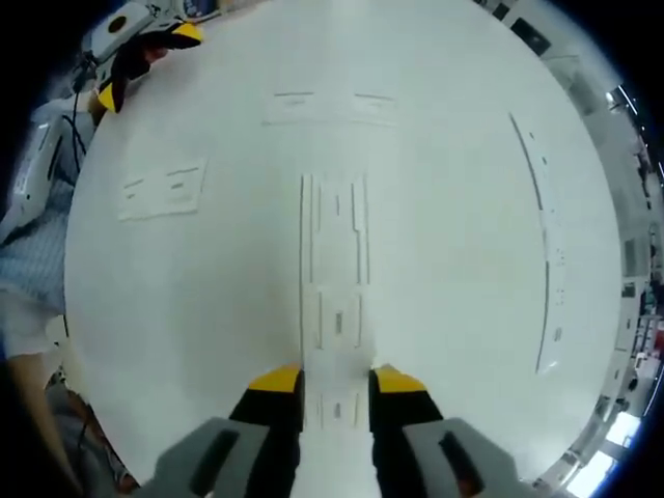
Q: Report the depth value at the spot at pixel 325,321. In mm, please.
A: It's roughly 128mm from the lens.
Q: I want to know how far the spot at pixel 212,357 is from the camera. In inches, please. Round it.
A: The depth is 5in.
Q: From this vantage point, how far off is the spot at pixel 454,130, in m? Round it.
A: I'd say 0.14m.
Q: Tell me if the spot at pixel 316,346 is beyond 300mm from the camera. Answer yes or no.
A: No.
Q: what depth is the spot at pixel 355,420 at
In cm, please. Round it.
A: About 13cm.
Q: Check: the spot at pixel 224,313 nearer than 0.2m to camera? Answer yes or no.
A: Yes.
